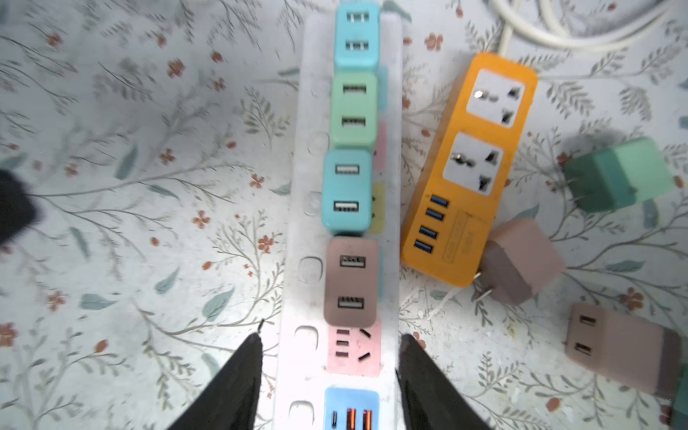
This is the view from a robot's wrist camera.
In a y-up frame laid over the photo, is the y component of the offset vector from the orange power strip seen at (x=468, y=168) toward the white power strip seen at (x=306, y=297) negative or positive? Negative.
Rotate the picture 90 degrees clockwise. Does the orange power strip seen at (x=468, y=168) end up above or below the white power strip seen at (x=306, y=297)? Below.
If this photo were flipped horizontally, left to right, would the white power strip seen at (x=306, y=297) be on the left or right side of the orange power strip seen at (x=468, y=168)? Right.
